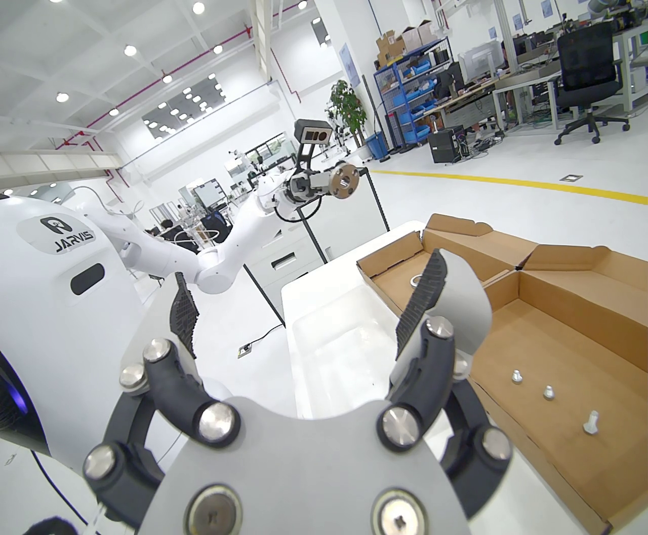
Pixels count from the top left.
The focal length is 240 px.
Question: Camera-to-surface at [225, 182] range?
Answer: 647.3cm.

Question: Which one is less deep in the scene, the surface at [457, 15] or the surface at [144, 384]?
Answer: The surface at [144, 384].

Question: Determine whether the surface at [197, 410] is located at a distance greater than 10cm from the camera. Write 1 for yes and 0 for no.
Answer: 0

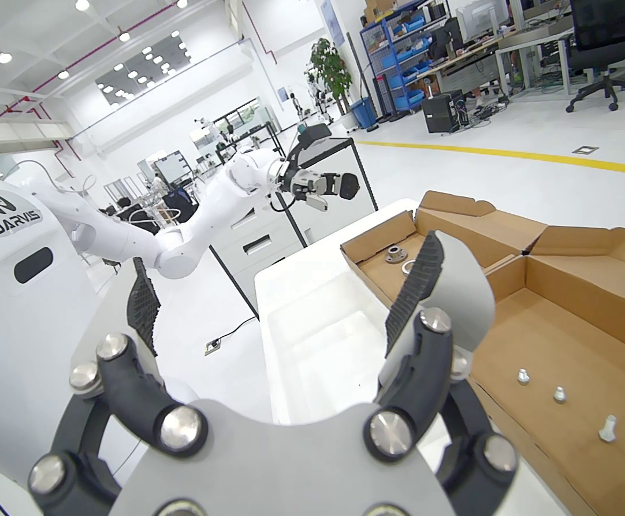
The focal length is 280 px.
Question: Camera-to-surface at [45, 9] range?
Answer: 345.9cm.

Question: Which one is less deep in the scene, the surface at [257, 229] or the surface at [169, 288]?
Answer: The surface at [257, 229].

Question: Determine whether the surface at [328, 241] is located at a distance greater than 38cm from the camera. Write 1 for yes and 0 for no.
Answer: 1

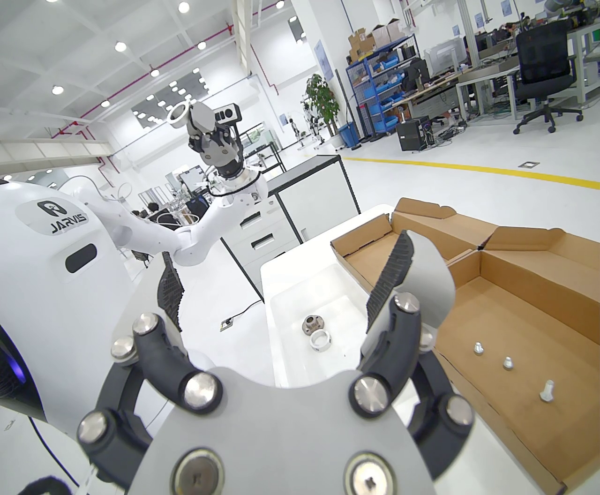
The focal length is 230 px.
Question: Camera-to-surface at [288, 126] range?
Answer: 652.7cm.

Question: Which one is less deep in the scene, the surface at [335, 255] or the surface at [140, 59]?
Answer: The surface at [335, 255].

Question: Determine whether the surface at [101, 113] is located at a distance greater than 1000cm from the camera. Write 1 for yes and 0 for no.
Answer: 0

